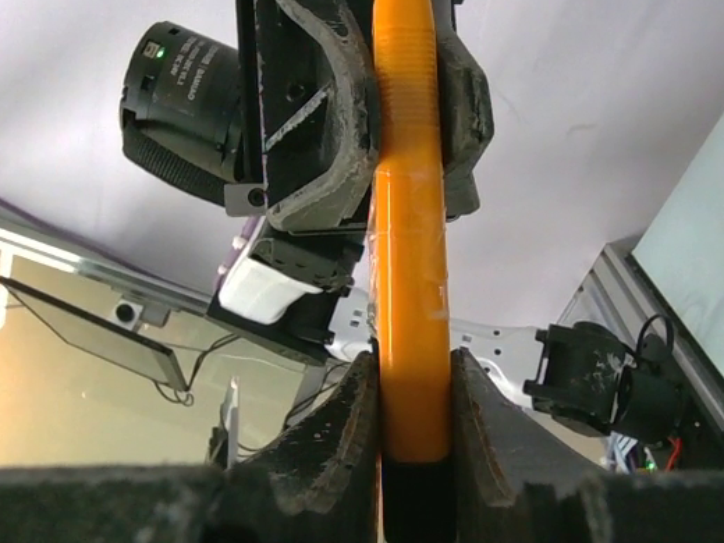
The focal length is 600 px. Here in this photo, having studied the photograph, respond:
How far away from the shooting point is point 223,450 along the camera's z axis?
0.708m

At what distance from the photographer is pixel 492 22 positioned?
683mm

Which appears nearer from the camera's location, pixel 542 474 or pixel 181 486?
pixel 181 486

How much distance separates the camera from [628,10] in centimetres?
66.1

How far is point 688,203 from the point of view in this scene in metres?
0.642

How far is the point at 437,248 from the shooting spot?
117mm

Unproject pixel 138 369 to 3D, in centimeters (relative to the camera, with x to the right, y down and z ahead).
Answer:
(-33.7, 15.0, 94.2)

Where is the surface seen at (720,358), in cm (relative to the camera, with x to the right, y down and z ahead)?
(32.2, 7.8, 50.5)

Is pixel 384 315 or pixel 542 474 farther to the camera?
pixel 384 315

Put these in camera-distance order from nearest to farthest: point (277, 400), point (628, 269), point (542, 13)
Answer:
point (542, 13)
point (628, 269)
point (277, 400)

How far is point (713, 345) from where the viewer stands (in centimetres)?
51.9

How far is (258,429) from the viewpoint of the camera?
36.07 inches

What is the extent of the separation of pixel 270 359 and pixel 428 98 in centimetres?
82.4

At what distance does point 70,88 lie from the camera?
2.472 ft

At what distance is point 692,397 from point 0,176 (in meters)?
0.858

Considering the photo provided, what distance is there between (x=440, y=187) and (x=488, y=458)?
0.058 meters

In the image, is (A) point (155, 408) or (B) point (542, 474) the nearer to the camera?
(B) point (542, 474)

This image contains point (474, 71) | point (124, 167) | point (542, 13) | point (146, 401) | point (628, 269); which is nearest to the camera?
point (474, 71)

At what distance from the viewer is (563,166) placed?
0.752 meters

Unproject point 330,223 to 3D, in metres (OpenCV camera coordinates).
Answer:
(-0.008, -0.013, 0.173)

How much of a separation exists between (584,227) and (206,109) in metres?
0.644

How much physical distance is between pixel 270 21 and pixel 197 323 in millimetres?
758

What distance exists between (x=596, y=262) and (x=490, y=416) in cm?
77.1
